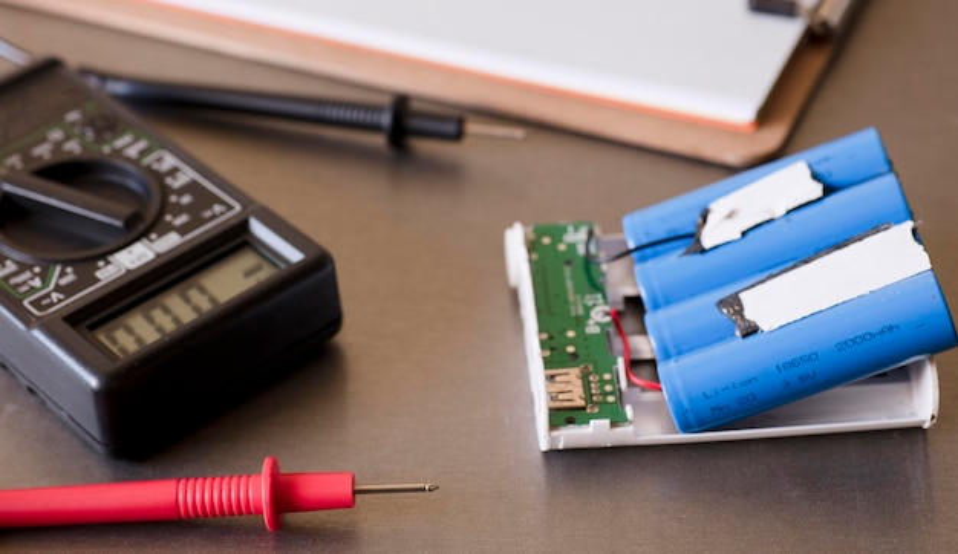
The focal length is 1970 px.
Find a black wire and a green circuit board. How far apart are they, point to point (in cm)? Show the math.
Black wire: at (629, 250), depth ≈ 45.7 cm
Green circuit board: at (573, 326), depth ≈ 44.9 cm
Gap across the image ≈ 2.2 cm
Depth gap = 45.7 − 44.9 = 0.8 cm
Total distance = √(gap across the image² + depth gap²) = √(2.2² + 0.8²) = 2.3 cm
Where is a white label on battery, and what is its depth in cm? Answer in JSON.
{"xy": [834, 277], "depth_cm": 42.0}
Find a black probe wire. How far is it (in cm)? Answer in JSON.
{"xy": [305, 109], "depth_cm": 51.4}
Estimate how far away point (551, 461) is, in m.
0.433
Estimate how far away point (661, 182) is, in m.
0.500
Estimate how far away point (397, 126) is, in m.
0.511
